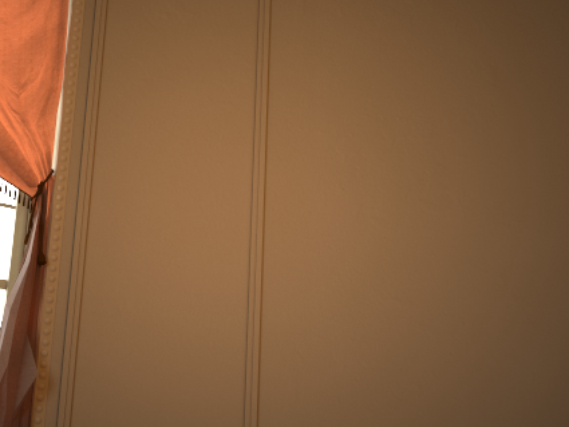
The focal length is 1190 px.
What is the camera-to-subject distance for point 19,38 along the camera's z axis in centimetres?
447

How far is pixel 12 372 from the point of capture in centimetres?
396

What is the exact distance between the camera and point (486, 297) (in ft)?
14.4

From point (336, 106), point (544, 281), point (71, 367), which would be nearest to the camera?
point (71, 367)

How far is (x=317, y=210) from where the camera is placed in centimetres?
452

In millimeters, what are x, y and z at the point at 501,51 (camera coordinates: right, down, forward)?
(853, -640, 4725)

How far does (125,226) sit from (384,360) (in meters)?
1.07

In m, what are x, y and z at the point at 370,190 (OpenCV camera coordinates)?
(0.33, -0.09, 4.56)

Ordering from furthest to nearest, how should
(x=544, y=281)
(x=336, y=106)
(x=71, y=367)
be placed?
(x=336, y=106) > (x=544, y=281) > (x=71, y=367)

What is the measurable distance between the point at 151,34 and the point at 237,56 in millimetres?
351

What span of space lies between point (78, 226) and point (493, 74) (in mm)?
1725

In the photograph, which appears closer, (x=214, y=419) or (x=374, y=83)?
(x=214, y=419)

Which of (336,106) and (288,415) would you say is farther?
(336,106)

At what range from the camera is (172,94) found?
4589 millimetres

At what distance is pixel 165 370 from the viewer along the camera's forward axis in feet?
13.9

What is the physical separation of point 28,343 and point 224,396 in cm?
72

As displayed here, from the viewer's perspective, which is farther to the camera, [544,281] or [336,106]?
[336,106]

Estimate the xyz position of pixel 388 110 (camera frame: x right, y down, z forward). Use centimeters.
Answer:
(41, -40, 467)

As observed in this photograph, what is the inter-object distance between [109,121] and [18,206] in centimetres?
48

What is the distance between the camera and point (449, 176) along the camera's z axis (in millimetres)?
4564

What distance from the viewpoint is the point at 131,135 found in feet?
14.7

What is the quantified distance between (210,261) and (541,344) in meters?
1.23

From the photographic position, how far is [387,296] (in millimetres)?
4411
